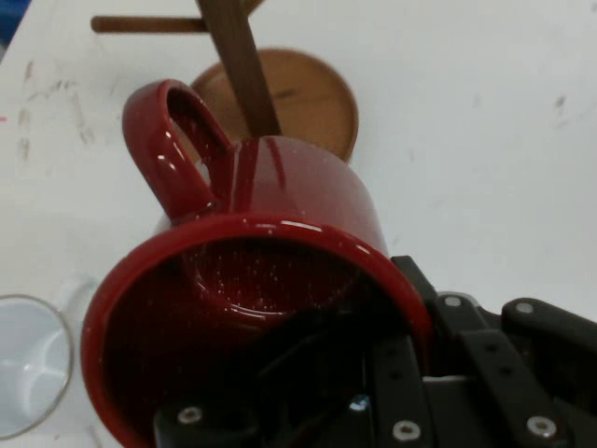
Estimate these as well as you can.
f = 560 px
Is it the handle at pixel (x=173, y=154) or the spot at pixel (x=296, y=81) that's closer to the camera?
The handle at pixel (x=173, y=154) is nearer the lens.
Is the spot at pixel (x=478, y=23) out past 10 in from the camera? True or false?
true
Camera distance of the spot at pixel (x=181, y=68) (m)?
Approximately 0.490 m.
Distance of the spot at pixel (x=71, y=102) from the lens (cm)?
Its depth is about 49.3 cm.
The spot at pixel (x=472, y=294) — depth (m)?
0.386 m or so.
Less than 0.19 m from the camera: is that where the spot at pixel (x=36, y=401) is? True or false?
false
